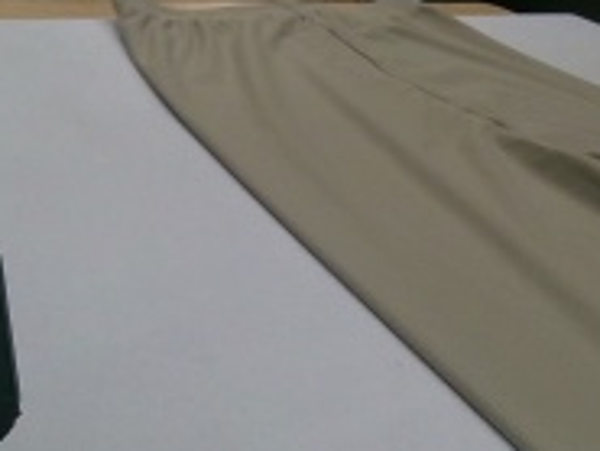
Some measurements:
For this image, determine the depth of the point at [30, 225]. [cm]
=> 22.8cm
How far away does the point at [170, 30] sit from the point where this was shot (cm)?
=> 43.5cm
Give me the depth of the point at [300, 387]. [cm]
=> 18.9cm
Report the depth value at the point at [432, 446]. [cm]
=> 18.1cm
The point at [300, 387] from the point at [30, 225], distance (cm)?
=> 10.6cm
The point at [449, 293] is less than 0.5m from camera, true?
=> Yes
